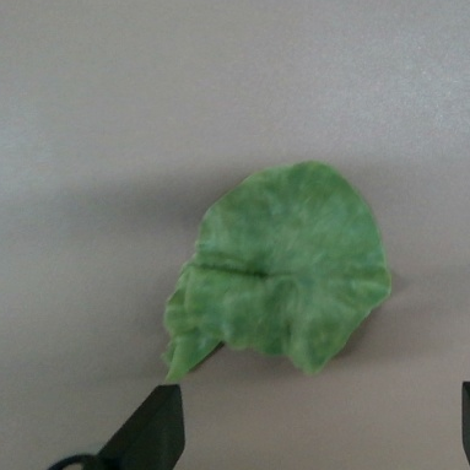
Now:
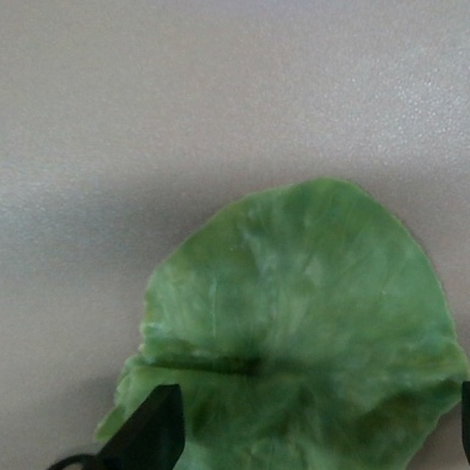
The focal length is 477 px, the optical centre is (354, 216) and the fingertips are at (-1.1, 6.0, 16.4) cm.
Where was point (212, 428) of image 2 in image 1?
[237, 306]
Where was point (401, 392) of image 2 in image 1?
[349, 290]
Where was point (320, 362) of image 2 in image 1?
[303, 268]
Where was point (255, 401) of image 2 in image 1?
[263, 291]
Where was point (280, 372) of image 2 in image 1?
[279, 274]
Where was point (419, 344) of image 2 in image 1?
[362, 264]
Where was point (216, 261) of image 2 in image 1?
[245, 206]
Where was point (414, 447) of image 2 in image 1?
[355, 323]
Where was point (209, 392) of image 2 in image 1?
[235, 284]
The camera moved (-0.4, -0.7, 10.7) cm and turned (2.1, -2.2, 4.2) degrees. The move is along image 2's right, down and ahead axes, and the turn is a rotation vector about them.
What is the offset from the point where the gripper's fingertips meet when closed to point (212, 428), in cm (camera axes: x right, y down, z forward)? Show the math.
Match in image 1: (237, 306)
Lens distortion: small
Without the rotation = (237, 306) rotated by (-2.1, 2.2, -4.2) degrees = (263, 331)
Parallax in y = 331 - 428 = -97 px
Pixels from centre = 331 - 216 = 115 px
Depth = (focal length · move down - pixels from centre · move ahead) / parallax = (477 · (-0.7) - 115 · 10.7) / (-97) = (-333.9 - 1230.5) / (-97) = -1564.4 / (-97) = 16.1 cm
Right of the camera = (x - centre x) · depth / focal length = (212 - 354) · 16.1 / 477 = -4.8 cm
Down from the camera = (y - centre y) · depth / focal length = (428 - 216) · 16.1 / 477 = 7.2 cm
From the fingertips = (right, down, depth) - fingertips = (-4.8, 7.2, 16.1) - (-1.1, 6.0, 16.4) = (-3.7, 1.2, -0.3) cm
Between the fingers? maybe
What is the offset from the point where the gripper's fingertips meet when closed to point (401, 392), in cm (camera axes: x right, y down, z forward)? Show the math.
Match in image 1: (349, 290)
Lens distortion: small
Without the rotation = (349, 290) rotated by (-2.1, 2.2, -4.2) degrees = (373, 308)
Parallax in y = 308 - 392 = -84 px
Pixels from centre = 308 - 216 = 92 px
Depth = (focal length · move down - pixels from centre · move ahead) / parallax = (477 · (-0.7) - 92 · 10.7) / (-84) = (-333.9 - 984.4) / (-84) = -1318.3 / (-84) = 15.7 cm
Right of the camera = (x - centre x) · depth / focal length = (401 - 354) · 15.7 / 477 = 1.5 cm
Down from the camera = (y - centre y) · depth / focal length = (392 - 216) · 15.7 / 477 = 5.8 cm
From the fingertips = (right, down, depth) - fingertips = (1.5, 5.8, 15.7) - (-1.1, 6.0, 16.4) = (2.6, -0.2, -0.7) cm
Between the fingers? maybe
